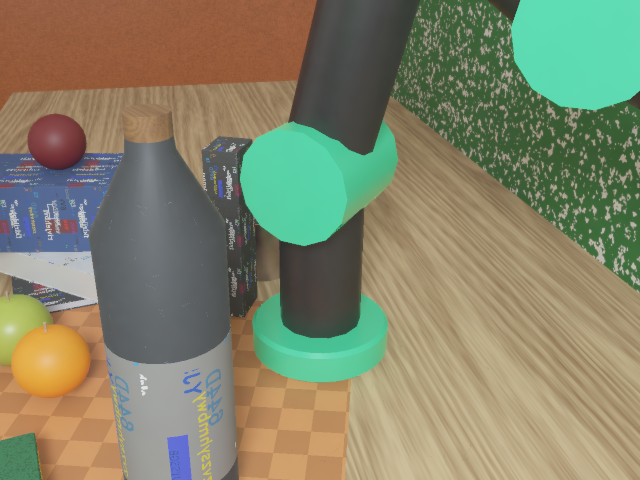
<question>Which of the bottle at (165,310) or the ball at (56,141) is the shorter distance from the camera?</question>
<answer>bottle</answer>
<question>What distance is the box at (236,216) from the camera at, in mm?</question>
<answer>752</answer>
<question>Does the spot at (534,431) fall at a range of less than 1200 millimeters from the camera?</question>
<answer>Yes.</answer>
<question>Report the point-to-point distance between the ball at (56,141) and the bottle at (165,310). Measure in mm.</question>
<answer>457</answer>
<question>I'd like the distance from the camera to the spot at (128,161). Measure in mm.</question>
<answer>434</answer>
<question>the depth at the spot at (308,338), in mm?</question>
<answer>706</answer>
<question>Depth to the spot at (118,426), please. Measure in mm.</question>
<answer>507</answer>
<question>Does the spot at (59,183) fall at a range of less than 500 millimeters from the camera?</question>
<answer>No.</answer>
